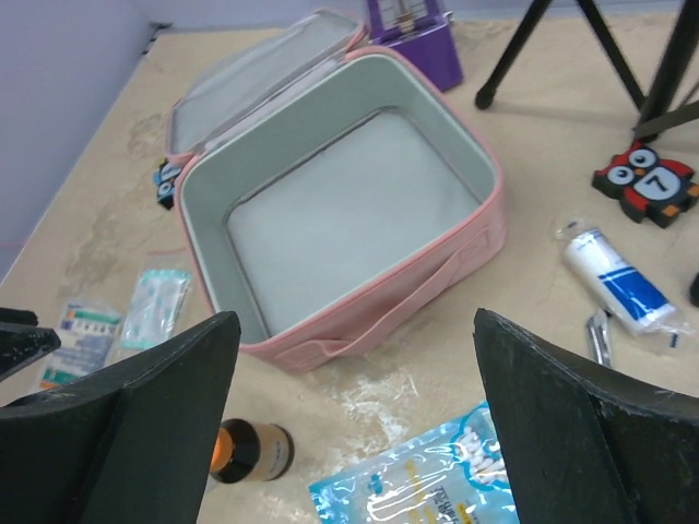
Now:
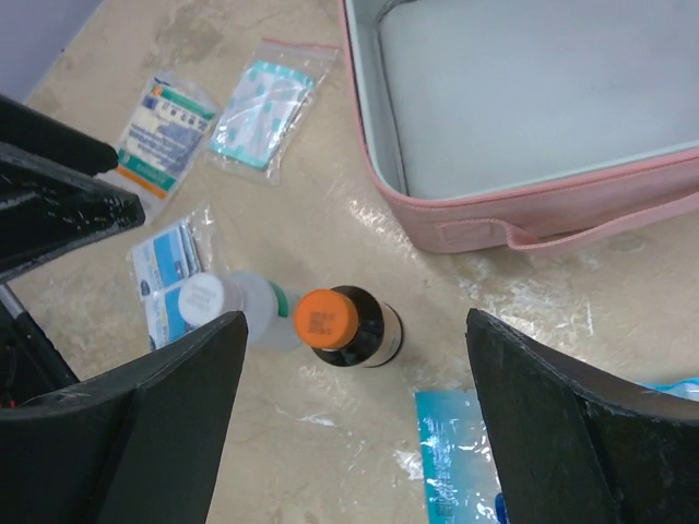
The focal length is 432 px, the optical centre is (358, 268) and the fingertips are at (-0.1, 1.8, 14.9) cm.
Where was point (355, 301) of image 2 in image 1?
[231, 431]
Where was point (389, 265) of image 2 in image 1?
[272, 393]
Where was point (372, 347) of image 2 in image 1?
[253, 459]
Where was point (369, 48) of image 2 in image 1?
[221, 241]
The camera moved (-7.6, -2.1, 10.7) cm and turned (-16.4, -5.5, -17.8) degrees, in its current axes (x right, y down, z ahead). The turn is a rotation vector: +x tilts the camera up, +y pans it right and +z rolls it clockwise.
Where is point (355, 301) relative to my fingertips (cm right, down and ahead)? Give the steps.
Match in image 1: (231, 431)
Lens distortion: small
Corrected for the turn = (231, 431) rotated by (16.4, 5.5, 17.8) degrees = (258, 264)
Parallax in x = 258 − 355 = -97 px
Pixels from centre = 258 − 358 = -100 px
Depth = (focal length × move right − pixels from centre × move ahead) ÷ parallax = (432 × (-7.6) − (-100) × 10.7) ÷ (-97) = (-3283.2 − (-1070)) ÷ (-97) = -2213.2 ÷ (-97) = 22.8 cm
Right of the camera = (x − centre x) × depth ÷ focal length = (355 − 358) × 22.8 ÷ 432 = -0.2 cm
Down from the camera = (y − centre y) × depth ÷ focal length = (301 − 268) × 22.8 ÷ 432 = 1.7 cm
Offset = (right, down, depth) − fingertips = (-0.2, 1.7, 22.8) − (-0.1, 1.8, 14.9) = (-0.1, -0.1, 7.9) cm
Between the fingers? no
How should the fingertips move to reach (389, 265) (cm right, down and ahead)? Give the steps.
Match in image 1: (272, 393)
Lens distortion: small
Corrected for the turn = (272, 393) rotated by (16.4, 5.5, 17.8) degrees = (302, 243)
Parallax in x = 302 − 389 = -87 px
Pixels from centre = 302 − 358 = -56 px
Depth = (focal length × move right − pixels from centre × move ahead) ÷ parallax = (432 × (-7.6) − (-56) × 10.7) ÷ (-87) = (-3283.2 − (-599.2)) ÷ (-87) = -2684 ÷ (-87) = 30.9 cm
Right of the camera = (x − centre x) × depth ÷ focal length = (389 − 358) × 30.9 ÷ 432 = 2.2 cm
Down from the camera = (y − centre y) × depth ÷ focal length = (265 − 268) × 30.9 ÷ 432 = -0.2 cm
Offset = (right, down, depth) − fingertips = (2.2, -0.2, 30.9) − (-0.1, 1.8, 14.9) = (2.3, -2.0, 16.0) cm
Between the fingers? no
